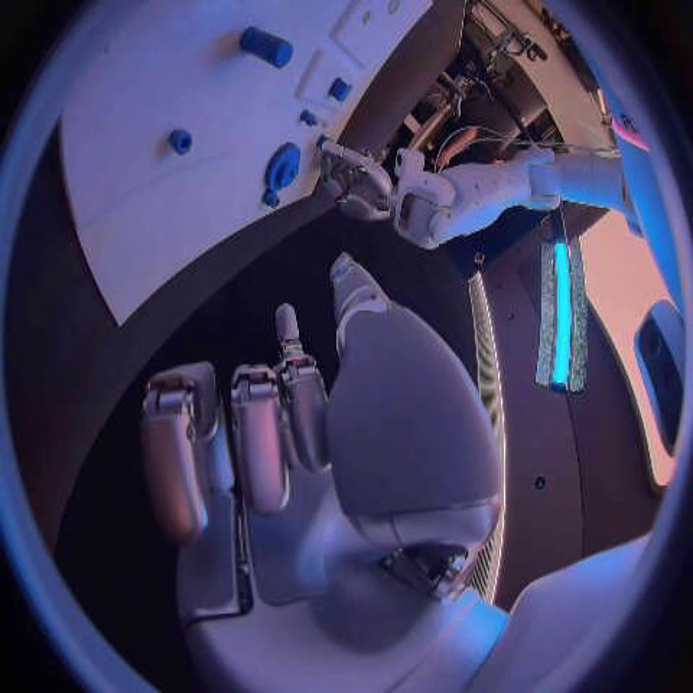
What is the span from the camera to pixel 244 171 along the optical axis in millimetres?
169

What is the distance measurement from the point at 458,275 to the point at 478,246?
0.434m

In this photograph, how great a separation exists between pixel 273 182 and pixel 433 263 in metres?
1.981

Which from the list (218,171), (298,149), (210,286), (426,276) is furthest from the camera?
(426,276)

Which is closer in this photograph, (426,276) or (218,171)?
(218,171)

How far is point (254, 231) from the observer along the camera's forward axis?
29.7 cm

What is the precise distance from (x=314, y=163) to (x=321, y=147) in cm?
3.2

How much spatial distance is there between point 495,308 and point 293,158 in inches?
93.98

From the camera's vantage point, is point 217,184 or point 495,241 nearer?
point 217,184

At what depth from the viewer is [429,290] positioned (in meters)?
1.532

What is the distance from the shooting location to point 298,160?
22.1 cm

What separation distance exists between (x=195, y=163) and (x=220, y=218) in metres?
0.086

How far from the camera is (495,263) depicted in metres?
2.068

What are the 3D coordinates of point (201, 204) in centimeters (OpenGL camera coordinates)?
(-14.1, 11.4, -14.5)

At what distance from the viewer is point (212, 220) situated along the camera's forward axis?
178 millimetres

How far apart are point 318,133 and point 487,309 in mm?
2358

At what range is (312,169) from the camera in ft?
0.989

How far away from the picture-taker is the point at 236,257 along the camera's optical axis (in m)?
0.295

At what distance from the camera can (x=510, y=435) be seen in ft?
3.463

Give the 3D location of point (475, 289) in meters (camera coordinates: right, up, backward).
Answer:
(1.720, 0.581, -2.103)

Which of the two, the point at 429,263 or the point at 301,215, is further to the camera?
the point at 429,263

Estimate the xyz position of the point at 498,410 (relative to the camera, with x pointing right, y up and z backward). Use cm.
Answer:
(125.7, -41.5, -121.7)

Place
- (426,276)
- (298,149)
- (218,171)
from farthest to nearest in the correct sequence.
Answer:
(426,276)
(298,149)
(218,171)
